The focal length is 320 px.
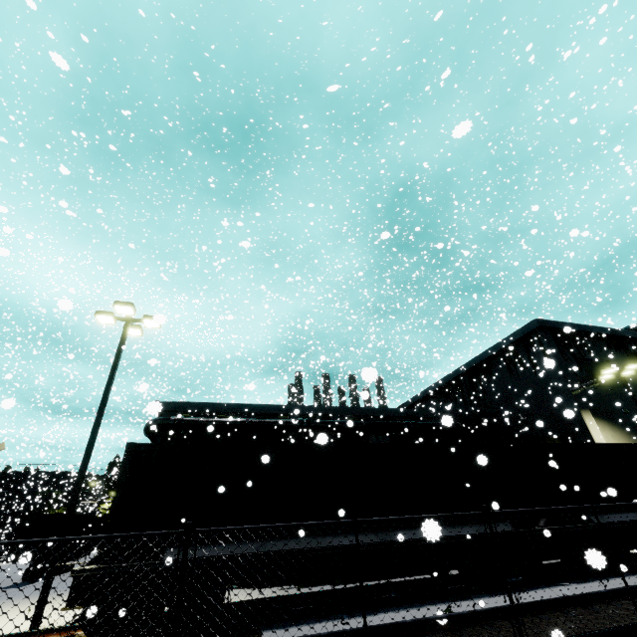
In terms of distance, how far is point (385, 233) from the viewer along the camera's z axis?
5070 millimetres

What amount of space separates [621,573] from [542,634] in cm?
264

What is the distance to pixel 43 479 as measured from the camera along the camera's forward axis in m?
55.9

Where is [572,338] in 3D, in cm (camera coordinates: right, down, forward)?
(2284, 183, 2861)

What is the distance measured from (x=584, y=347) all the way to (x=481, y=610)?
3281 cm

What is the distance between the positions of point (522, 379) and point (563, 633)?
1063 inches

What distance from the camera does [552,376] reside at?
85.0ft

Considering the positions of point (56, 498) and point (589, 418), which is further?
point (56, 498)

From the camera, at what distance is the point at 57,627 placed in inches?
315

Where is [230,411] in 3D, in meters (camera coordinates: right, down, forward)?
(-7.19, 7.60, 26.00)

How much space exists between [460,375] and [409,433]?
11.1m

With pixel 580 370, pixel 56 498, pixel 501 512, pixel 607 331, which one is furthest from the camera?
pixel 56 498

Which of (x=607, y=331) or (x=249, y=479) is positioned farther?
(x=607, y=331)

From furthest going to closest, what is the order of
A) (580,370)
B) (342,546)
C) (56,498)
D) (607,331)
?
(56,498) → (607,331) → (580,370) → (342,546)

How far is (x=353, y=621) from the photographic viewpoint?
7527mm

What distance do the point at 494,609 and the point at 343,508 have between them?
563 cm

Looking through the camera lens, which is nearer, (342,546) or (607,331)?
(342,546)

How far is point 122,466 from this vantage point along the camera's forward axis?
8258mm

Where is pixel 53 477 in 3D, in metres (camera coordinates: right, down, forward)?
(-47.21, 28.26, 56.69)

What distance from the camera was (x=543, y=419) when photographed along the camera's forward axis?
2680cm

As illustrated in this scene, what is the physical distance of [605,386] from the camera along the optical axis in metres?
26.5

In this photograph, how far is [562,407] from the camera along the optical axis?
83.4ft

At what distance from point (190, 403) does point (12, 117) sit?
22040mm
